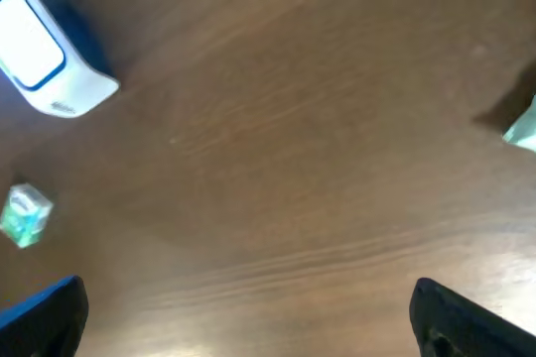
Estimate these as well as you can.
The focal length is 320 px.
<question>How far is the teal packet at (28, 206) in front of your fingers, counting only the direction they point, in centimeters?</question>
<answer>About 30.0 centimetres.</answer>
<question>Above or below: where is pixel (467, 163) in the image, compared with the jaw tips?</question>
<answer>Above.</answer>
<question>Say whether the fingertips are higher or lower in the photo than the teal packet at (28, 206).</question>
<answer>Lower.</answer>
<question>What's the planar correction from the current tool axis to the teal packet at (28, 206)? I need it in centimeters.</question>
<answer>Left by 29.4 centimetres, then down by 14.3 centimetres.</answer>
